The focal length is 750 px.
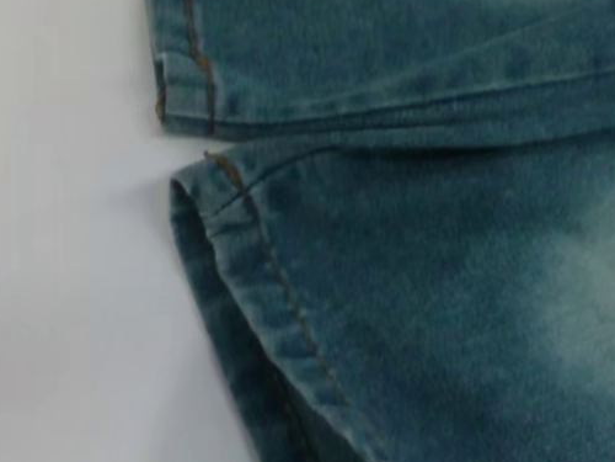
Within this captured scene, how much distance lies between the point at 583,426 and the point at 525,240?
0.195ft

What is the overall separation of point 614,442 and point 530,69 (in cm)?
11.9

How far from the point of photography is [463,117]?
0.24 metres

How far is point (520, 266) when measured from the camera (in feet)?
0.79

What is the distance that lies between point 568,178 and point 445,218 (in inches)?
1.65

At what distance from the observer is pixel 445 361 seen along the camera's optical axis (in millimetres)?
227

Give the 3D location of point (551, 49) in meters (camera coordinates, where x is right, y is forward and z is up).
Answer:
(0.080, 0.247, 0.059)

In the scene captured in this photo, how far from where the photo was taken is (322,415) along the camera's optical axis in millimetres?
223

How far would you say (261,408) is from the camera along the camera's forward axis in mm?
229

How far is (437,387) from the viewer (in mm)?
226

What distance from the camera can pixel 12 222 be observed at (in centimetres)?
24.6

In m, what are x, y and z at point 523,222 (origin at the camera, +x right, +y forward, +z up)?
(0.070, 0.242, 0.003)

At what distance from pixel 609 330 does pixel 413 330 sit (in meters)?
0.06

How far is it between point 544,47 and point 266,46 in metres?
0.09

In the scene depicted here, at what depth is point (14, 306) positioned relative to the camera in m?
0.24

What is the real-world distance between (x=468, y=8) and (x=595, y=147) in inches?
2.70

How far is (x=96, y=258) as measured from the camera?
24.3 cm

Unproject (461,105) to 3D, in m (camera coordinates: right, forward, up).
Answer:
(0.050, 0.246, 0.041)
